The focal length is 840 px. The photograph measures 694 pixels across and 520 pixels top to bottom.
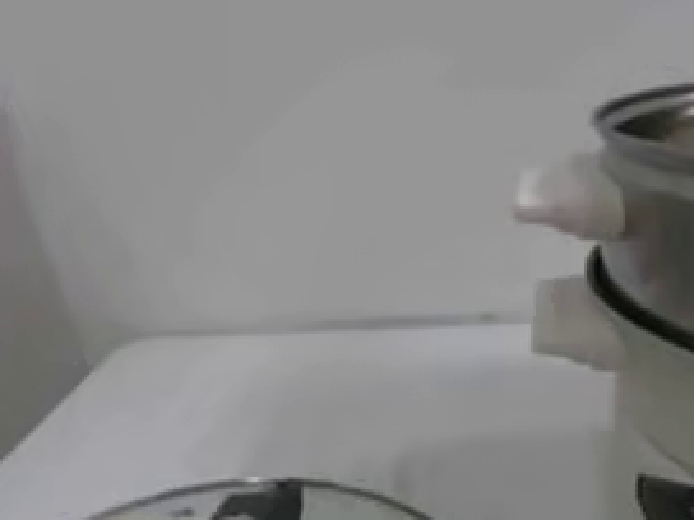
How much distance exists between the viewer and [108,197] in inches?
30.02

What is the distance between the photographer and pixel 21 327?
81.1 cm

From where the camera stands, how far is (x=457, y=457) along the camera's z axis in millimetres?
527

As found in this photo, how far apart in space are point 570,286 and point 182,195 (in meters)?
0.43

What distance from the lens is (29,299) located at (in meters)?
0.80

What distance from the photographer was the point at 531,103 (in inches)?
26.89

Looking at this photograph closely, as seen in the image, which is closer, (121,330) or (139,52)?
(139,52)

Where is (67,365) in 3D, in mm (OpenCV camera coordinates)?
(-262, 101, 816)

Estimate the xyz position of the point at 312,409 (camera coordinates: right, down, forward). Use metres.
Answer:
(-0.024, 0.109, 0.613)

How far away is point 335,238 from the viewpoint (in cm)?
74.2

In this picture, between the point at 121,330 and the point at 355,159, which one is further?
the point at 121,330

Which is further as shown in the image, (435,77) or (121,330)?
(121,330)

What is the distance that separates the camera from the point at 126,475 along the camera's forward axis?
55.5 cm

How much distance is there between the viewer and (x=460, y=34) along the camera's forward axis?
67.6 cm

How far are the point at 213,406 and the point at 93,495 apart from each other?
123 mm

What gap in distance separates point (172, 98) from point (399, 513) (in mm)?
421

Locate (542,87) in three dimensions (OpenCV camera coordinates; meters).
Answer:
(0.160, -0.140, 0.677)

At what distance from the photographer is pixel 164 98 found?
0.73 metres

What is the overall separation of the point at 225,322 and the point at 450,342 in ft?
0.69

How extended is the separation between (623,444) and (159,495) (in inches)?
11.34

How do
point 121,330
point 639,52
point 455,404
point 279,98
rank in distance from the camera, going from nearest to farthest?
point 455,404
point 639,52
point 279,98
point 121,330

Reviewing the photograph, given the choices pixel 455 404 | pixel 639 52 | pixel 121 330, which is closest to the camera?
pixel 455 404

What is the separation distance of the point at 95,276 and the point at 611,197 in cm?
56.3
